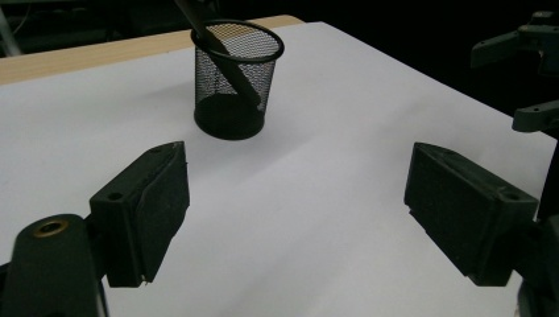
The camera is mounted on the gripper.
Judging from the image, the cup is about 0.128 m long.
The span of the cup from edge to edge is 0.074 m.
